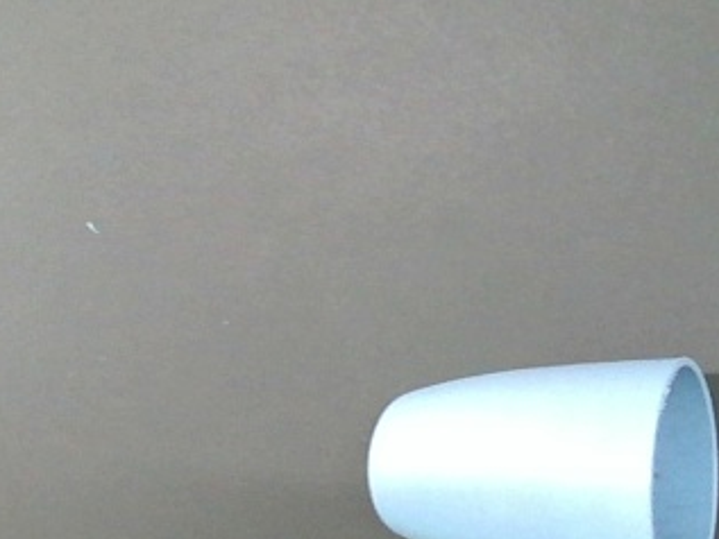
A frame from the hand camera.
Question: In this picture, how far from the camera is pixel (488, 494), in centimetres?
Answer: Pixel (488, 494) sits about 26.9 centimetres away.

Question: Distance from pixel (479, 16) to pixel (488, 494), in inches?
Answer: Looks like 7.1 inches.

